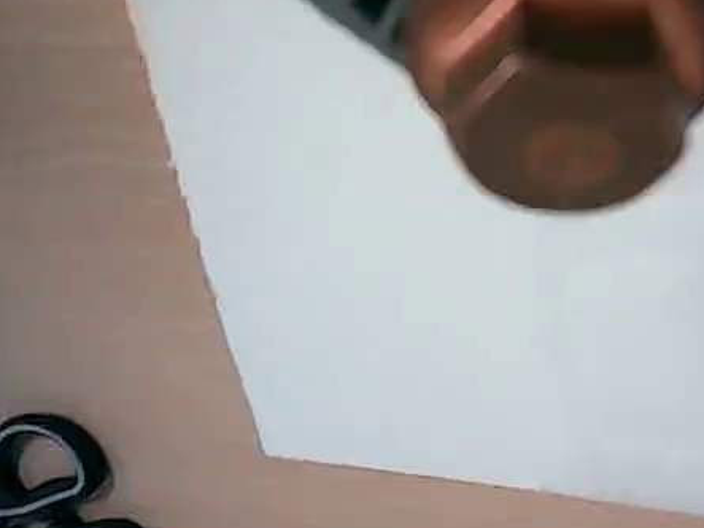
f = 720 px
Distance from the spot at pixel [150, 504] to the spot at pixel [21, 263] in m? A rough figure will do. Return JSON.
Answer:
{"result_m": 0.10}
Camera distance of the spot at pixel [21, 263] in m? A rough figure will do. Return JSON.
Answer:
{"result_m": 0.26}
Camera distance of the spot at pixel [121, 457] in m? A rough figure will do. Return JSON.
Answer:
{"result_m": 0.27}
From this vantage point, how far off is the spot at pixel [37, 304] in m? A rough figure will do. Return JSON.
Answer:
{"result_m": 0.26}
how far away is the spot at pixel [37, 330] from the camera in this shot
(in m) A rough figure will do. Return JSON.
Answer:
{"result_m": 0.26}
Can you tell how far the spot at pixel [150, 504] is from the camera in m? A rough figure will do. Return JSON.
Answer:
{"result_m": 0.27}
